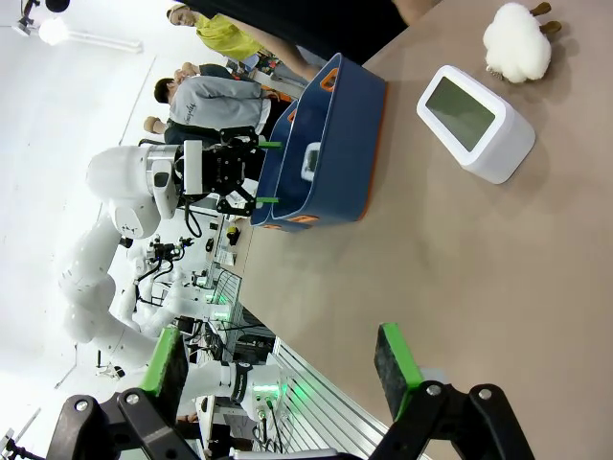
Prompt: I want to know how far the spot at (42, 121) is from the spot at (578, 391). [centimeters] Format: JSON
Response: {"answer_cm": 542.9}

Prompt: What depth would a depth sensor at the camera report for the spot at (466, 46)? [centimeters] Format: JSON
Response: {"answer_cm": 35.7}

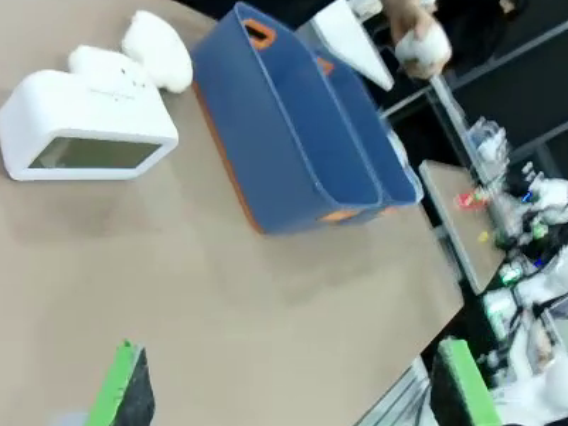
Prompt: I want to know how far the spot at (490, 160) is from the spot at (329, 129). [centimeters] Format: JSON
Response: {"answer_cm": 411.8}

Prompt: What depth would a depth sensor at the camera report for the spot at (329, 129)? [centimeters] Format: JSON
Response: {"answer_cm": 72.5}

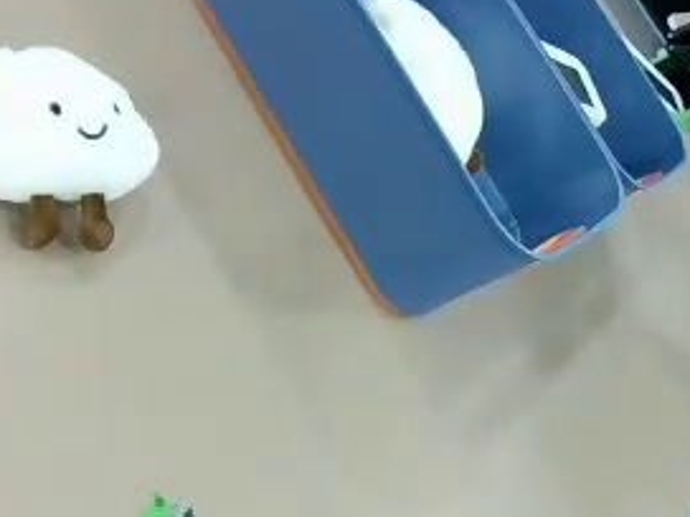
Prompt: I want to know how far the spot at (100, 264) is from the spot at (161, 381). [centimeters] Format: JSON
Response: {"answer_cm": 5.8}

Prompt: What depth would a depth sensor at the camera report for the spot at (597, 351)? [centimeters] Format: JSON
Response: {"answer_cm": 67.6}

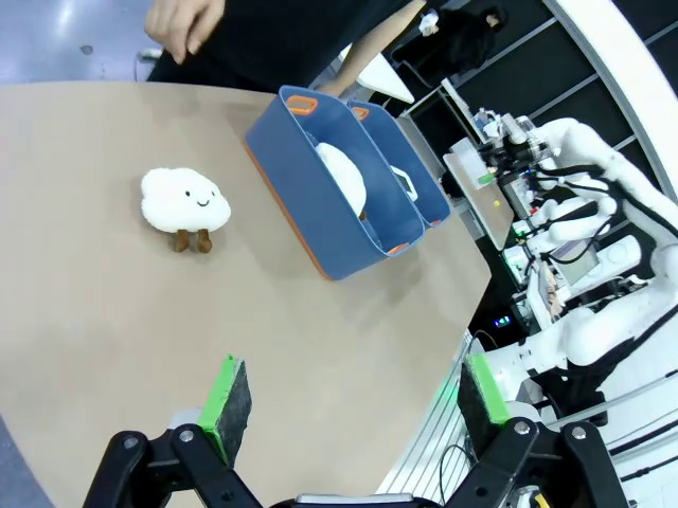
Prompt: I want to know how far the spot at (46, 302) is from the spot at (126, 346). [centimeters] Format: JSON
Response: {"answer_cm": 7.9}

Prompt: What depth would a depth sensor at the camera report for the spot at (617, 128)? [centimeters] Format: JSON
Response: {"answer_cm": 331.7}

